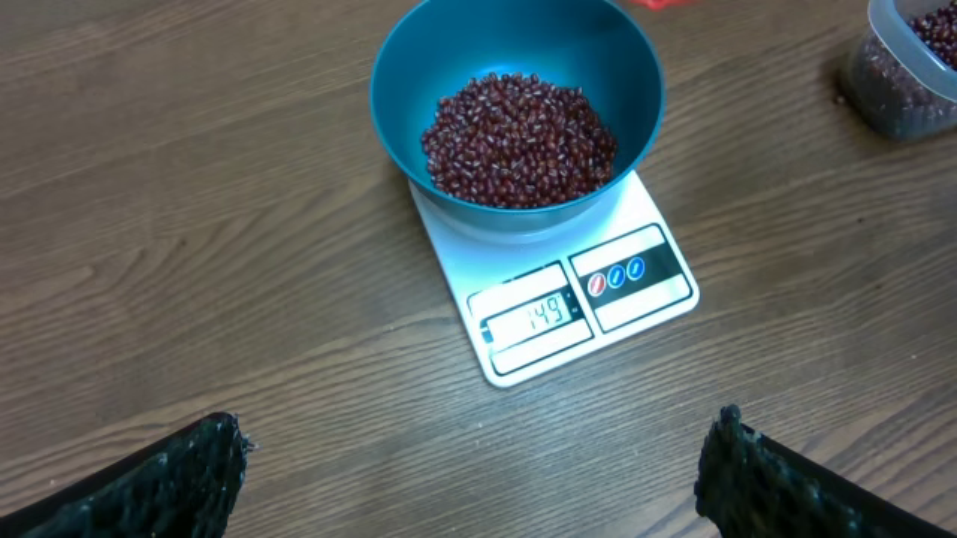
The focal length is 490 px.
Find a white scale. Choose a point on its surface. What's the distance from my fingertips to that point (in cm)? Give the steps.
Where the fingertips would meet: pixel (475, 442), depth ≈ 9.5 cm
White scale: pixel (562, 289), depth ≈ 32.0 cm
Forward = object depth - fingertip depth = 32.0 - 9.5 = 22.5 cm
Right of the fingertips ≈ 5.5 cm
Down from the fingertips ≈ -2.1 cm
Distance = sqrt(forward^2 + right^2 + down^2) = sqrt(22.5^2 + 5.5^2 + (-2.1)^2) = 23.3 cm
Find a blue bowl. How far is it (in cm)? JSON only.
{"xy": [576, 42], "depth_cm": 32.5}
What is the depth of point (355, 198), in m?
0.371
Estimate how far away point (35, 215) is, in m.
0.375
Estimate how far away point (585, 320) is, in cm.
31.5
